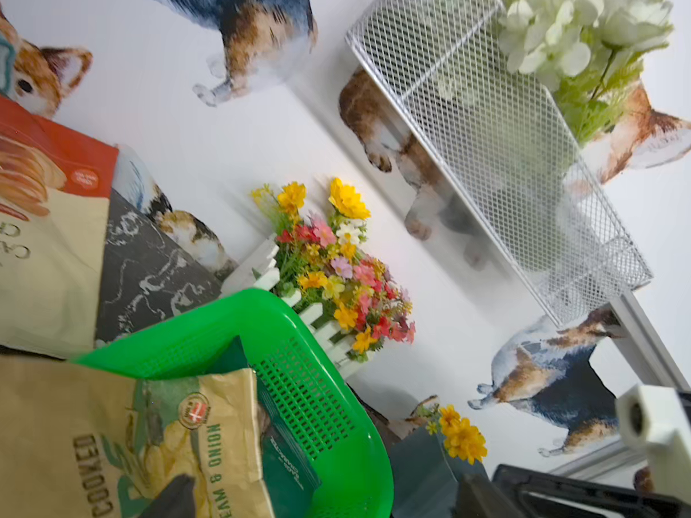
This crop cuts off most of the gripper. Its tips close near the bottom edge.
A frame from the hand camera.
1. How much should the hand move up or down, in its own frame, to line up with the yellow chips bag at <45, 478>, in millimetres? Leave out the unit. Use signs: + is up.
-90
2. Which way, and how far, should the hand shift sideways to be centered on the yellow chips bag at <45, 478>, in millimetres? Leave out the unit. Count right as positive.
-150
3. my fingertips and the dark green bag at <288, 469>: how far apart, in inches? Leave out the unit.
14.3
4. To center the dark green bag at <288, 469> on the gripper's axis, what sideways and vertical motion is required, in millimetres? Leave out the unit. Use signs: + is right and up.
-49, -281
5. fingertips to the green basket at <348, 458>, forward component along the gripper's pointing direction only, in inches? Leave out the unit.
10.2
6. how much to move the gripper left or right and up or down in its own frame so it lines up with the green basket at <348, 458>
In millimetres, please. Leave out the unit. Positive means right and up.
19, -305
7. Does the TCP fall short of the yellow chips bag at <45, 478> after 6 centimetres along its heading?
yes
